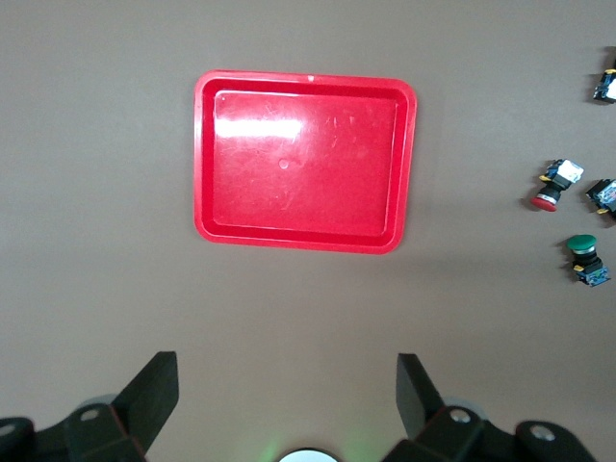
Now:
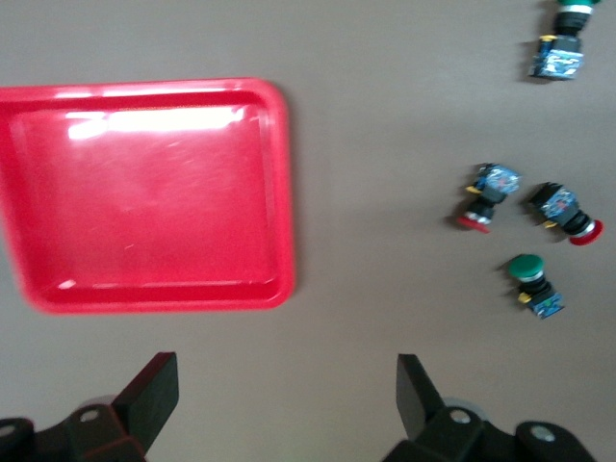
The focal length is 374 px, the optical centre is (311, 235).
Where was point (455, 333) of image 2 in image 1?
[519, 296]
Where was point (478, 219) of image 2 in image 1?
[548, 199]
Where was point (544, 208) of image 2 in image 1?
[599, 196]
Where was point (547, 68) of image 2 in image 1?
[607, 93]
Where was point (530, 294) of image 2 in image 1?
[583, 265]
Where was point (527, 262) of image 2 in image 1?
[583, 238]
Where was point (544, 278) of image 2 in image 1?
[595, 253]
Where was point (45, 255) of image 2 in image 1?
[213, 196]
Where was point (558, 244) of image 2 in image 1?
[607, 230]
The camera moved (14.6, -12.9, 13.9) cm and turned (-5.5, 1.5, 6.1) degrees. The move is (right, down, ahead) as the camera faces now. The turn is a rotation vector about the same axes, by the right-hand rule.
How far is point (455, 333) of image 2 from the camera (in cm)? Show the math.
Match in image 1: (519, 296)
Lens distortion: small
Corrected for the turn = (519, 296) rotated by (5.5, -1.5, -6.1) degrees = (508, 238)
Parallax in y = 238 − 333 = -95 px
Pixels from centre = 238 − 235 = 3 px
Depth = (focal length × move down − pixels from centre × move ahead) ÷ parallax = (374 × (-12.9) − 3 × 13.9) ÷ (-95) = (-4824.6 − 41.7) ÷ (-95) = -4866.3 ÷ (-95) = 51.2 cm
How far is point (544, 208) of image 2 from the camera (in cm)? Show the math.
Match in image 1: (599, 196)
Lens distortion: small
Corrected for the turn = (599, 196) rotated by (5.5, -1.5, -6.1) degrees = (581, 130)
Parallax in y = 130 − 208 = -78 px
Pixels from centre = 130 − 235 = -105 px
Depth = (focal length × move down − pixels from centre × move ahead) ÷ parallax = (374 × (-12.9) − (-105) × 13.9) ÷ (-78) = (-4824.6 − (-1459.5)) ÷ (-78) = -3365.1 ÷ (-78) = 43.1 cm
